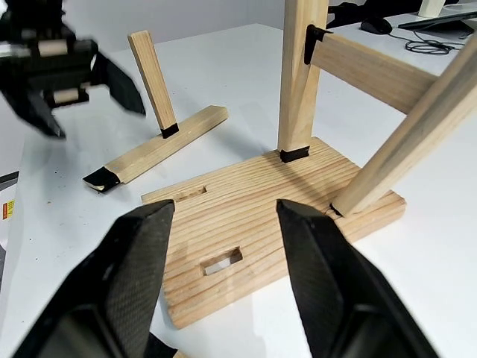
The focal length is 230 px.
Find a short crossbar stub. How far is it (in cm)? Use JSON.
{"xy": [153, 83], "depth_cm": 27.6}
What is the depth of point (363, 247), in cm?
20.9
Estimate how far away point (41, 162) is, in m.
0.34
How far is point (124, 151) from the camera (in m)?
0.34
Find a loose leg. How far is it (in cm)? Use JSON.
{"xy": [172, 141], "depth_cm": 32.7}
